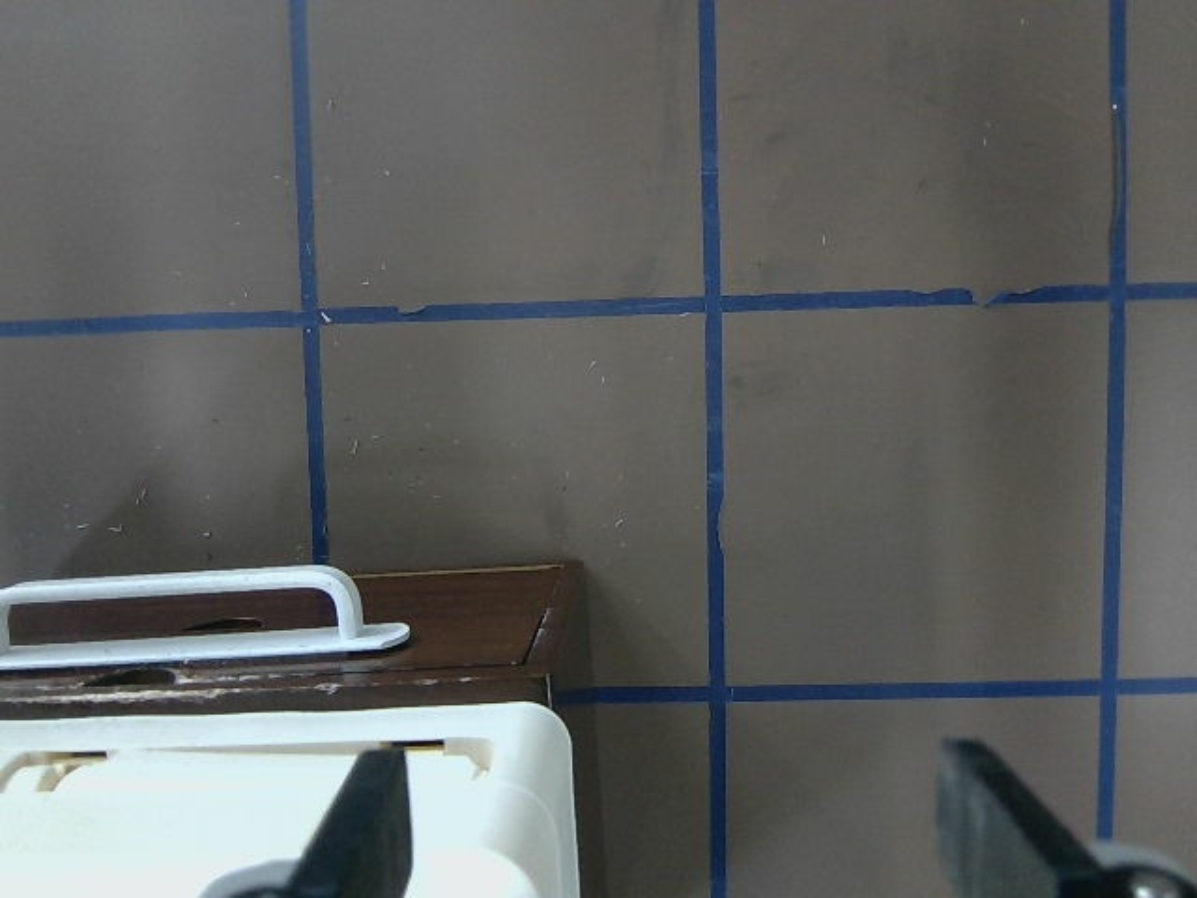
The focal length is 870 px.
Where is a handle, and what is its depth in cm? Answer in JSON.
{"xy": [356, 637], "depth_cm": 39.4}
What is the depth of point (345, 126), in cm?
51.9
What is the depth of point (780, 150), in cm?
51.1
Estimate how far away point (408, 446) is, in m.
0.533
